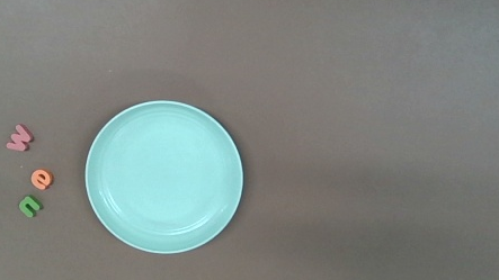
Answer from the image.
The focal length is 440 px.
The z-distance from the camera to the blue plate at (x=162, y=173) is 0.568 meters.
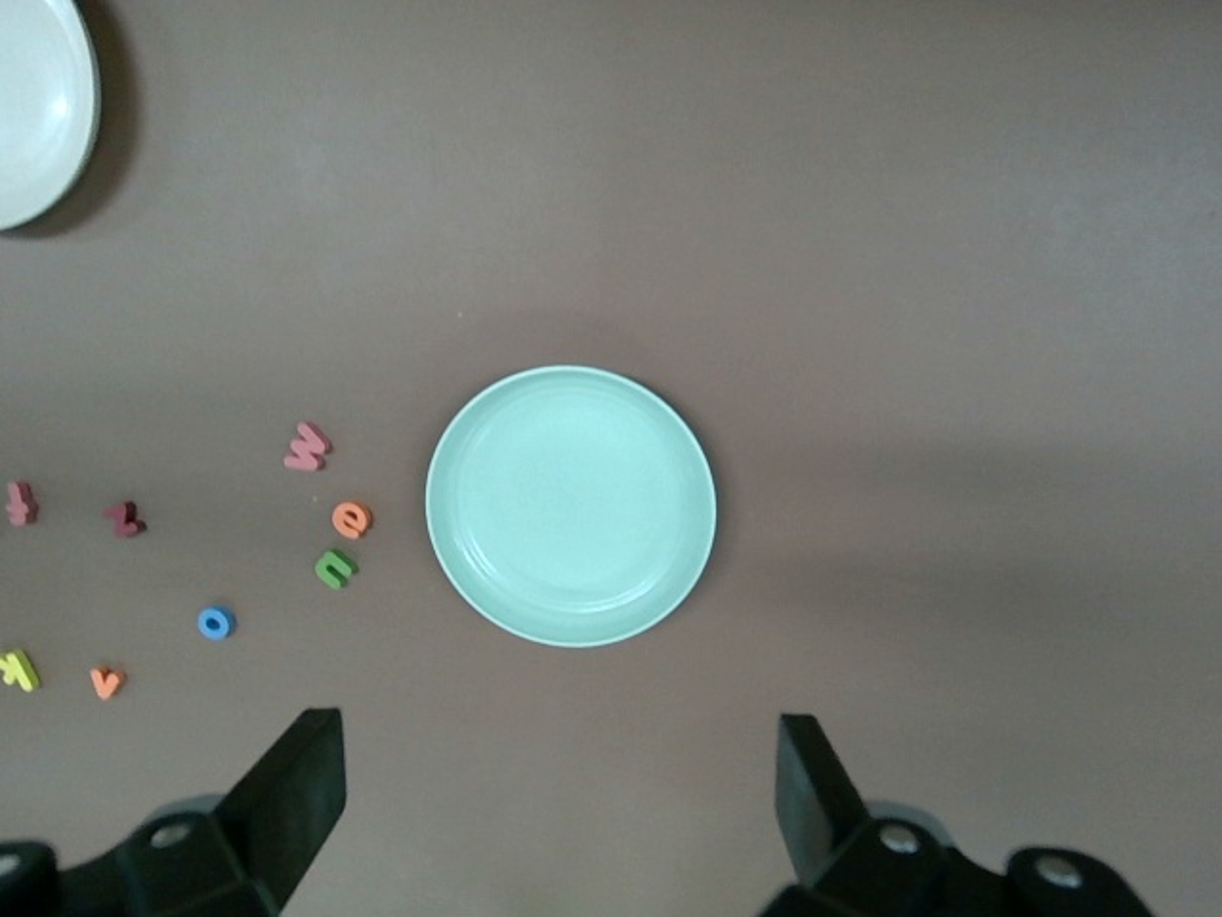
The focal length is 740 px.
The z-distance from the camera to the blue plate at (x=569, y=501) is 0.523 meters.
